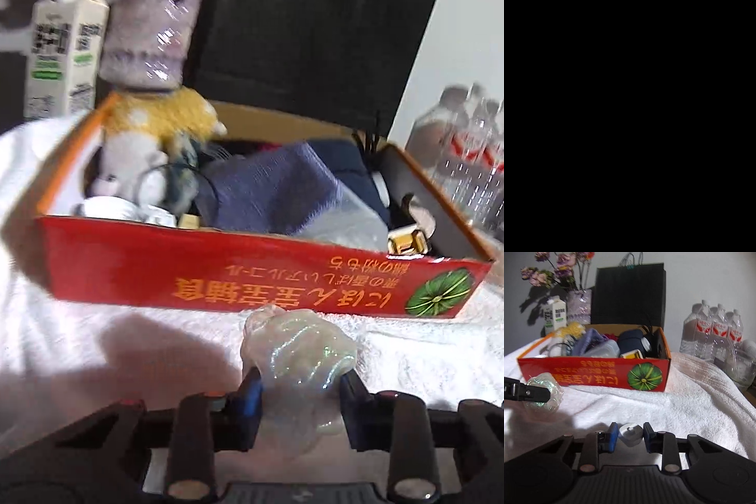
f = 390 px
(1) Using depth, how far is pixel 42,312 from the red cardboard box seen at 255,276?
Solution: Estimated: 5.6 in.
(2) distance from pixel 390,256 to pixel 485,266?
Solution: About 3.7 in.
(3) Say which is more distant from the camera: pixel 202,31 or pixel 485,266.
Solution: Pixel 202,31 sits farther back.
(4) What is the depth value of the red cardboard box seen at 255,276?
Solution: I'd estimate 9.3 in.
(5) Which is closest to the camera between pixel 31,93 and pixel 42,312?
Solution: Going with pixel 42,312.
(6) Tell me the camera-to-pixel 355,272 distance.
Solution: 9.5 in.
